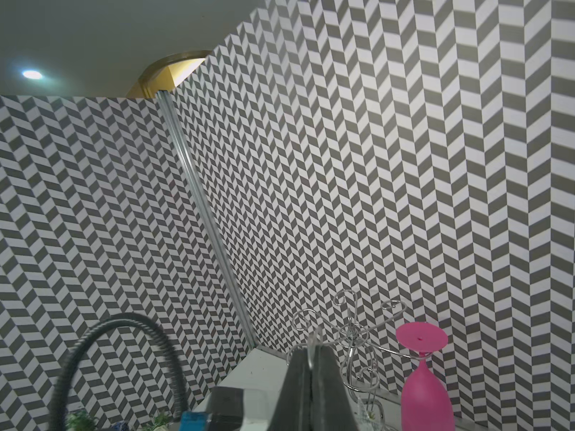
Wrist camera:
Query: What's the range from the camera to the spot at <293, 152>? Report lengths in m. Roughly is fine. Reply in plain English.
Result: 0.56 meters.
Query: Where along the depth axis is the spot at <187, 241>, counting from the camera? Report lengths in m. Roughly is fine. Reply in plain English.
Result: About 0.82 meters.
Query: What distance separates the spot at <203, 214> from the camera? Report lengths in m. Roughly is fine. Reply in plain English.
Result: Approximately 0.85 meters.
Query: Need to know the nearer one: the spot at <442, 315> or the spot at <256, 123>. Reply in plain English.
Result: The closer one is the spot at <442, 315>.
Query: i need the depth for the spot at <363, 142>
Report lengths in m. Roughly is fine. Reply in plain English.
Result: That's 0.46 meters.
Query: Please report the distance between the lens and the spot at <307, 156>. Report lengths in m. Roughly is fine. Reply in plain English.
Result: It's about 0.54 meters away.
